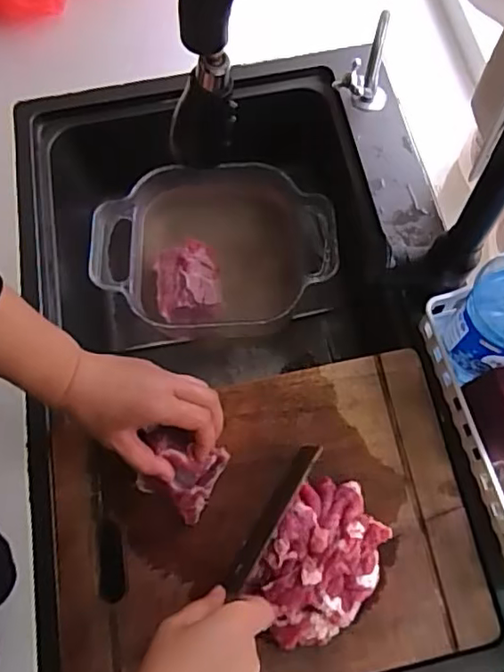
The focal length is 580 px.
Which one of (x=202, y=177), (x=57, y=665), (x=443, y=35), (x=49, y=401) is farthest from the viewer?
(x=202, y=177)

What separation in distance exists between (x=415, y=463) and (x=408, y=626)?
13.4cm

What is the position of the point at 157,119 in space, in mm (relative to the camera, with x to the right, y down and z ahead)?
(-118, -280, 727)

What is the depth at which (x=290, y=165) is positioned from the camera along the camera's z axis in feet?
2.469

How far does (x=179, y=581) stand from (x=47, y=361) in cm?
22.9

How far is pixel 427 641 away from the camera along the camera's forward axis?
515mm

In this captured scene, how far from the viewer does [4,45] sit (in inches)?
29.70

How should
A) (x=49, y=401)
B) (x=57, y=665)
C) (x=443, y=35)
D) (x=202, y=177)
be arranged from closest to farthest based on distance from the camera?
(x=49, y=401) → (x=57, y=665) → (x=443, y=35) → (x=202, y=177)

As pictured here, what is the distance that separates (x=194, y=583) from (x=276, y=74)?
1.888 feet

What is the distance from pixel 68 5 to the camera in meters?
0.754

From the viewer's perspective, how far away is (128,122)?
73.0cm

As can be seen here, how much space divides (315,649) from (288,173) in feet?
1.753

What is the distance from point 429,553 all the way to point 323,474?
0.375 feet

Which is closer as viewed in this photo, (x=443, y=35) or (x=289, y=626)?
(x=289, y=626)

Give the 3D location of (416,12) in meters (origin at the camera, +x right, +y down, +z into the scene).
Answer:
(0.197, -0.389, 0.642)

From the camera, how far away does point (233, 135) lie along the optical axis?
0.735 metres

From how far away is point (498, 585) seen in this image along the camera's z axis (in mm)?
533

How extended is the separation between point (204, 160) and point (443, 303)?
381 millimetres

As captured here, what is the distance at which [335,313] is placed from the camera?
2.675 ft

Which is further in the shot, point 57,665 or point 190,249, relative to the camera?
point 190,249

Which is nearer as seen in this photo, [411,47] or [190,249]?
[411,47]

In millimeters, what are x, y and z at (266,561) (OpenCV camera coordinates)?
(16, 186, 524)

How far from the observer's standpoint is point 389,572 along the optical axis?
534mm
